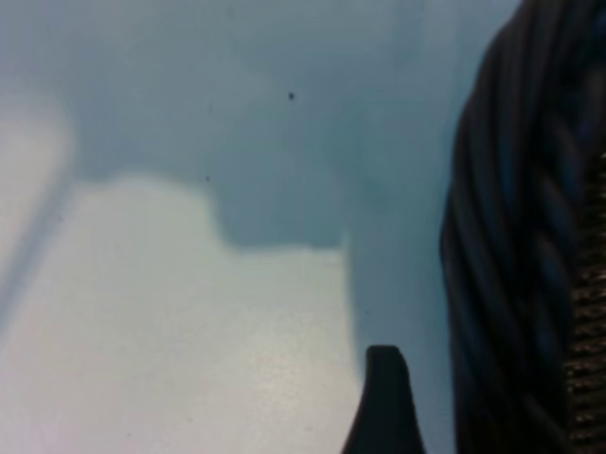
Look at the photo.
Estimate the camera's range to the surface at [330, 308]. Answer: Depth: 6.4 in.
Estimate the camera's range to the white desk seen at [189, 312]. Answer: Depth: 6.2 in.
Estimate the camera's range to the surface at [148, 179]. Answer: Depth: 5.9 in.
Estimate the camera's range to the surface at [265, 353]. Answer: Depth: 6.4 in.
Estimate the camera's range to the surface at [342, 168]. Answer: Depth: 6.0 in.
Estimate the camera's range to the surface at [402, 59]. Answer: Depth: 5.8 in.
